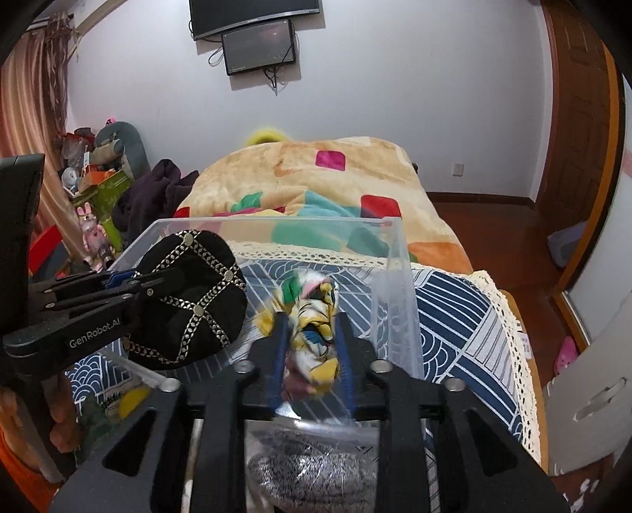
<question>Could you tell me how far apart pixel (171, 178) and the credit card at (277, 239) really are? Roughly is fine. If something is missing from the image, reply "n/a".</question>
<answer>n/a</answer>
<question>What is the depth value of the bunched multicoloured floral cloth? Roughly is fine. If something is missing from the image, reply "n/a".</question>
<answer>approx. 11 centimeters</answer>
